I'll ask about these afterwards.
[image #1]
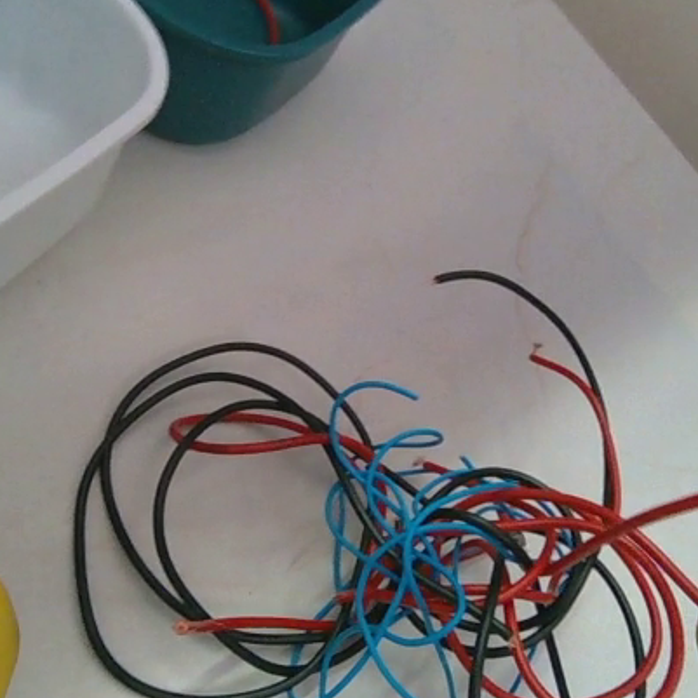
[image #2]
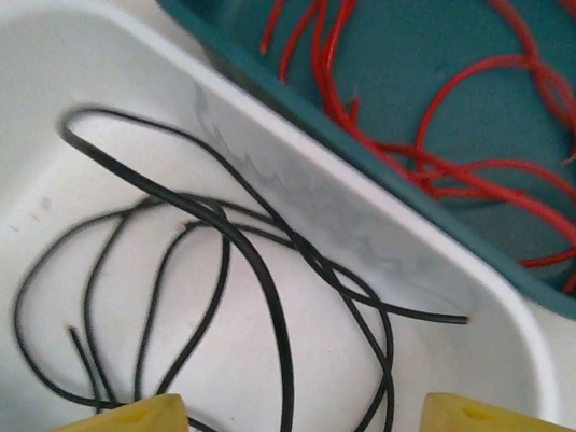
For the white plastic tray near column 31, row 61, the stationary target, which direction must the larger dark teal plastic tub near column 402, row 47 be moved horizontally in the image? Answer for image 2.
left
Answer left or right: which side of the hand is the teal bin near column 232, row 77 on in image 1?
left
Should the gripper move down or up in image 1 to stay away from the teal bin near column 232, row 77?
down
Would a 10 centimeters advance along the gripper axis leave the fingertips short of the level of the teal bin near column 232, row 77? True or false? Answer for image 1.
true
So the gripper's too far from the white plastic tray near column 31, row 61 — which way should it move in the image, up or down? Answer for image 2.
up
